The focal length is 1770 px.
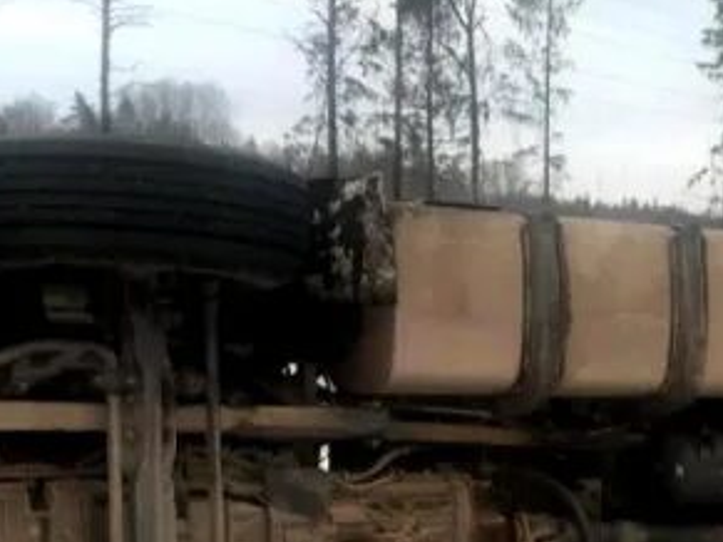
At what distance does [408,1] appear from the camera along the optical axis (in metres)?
32.0

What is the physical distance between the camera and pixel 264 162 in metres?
4.43

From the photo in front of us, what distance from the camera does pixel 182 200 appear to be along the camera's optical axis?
4187mm

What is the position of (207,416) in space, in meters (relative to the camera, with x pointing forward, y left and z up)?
(4.54, 0.38, -0.37)

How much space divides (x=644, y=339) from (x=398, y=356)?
974 millimetres

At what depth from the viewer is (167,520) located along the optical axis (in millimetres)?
4344

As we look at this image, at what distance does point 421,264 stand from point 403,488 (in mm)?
682

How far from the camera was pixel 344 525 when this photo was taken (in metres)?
5.09

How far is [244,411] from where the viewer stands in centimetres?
473

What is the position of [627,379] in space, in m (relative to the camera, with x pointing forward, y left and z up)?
(5.59, -0.84, -0.34)

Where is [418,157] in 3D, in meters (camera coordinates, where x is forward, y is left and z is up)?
(31.82, -1.03, 2.00)

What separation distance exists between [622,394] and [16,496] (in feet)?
6.70

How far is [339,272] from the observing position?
192 inches

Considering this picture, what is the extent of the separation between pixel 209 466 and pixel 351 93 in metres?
27.2

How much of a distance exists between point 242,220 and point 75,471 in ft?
2.65

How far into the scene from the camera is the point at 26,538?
4.51 meters

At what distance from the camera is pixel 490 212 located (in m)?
5.31
